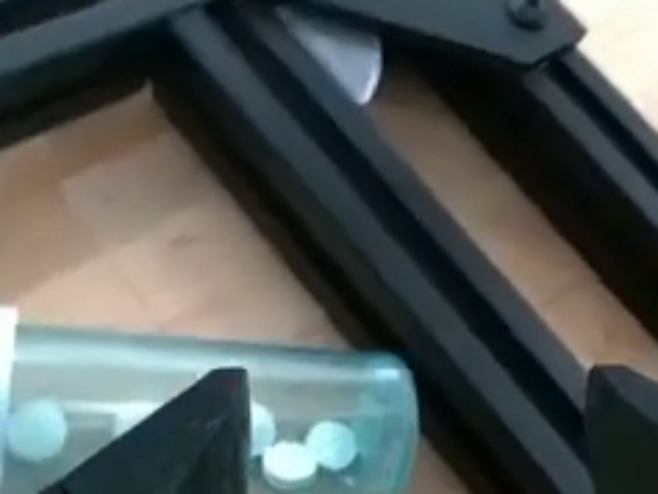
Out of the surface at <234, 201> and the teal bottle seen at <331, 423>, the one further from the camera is the surface at <234, 201>.
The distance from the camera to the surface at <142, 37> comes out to 15.1 cm.
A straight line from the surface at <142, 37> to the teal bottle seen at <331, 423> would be 7.1 cm long.
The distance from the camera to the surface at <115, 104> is 16.3 cm.
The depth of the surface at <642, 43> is 22.4 cm.
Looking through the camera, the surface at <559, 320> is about 17.2 cm away.
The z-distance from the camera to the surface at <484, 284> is 14.5 cm.
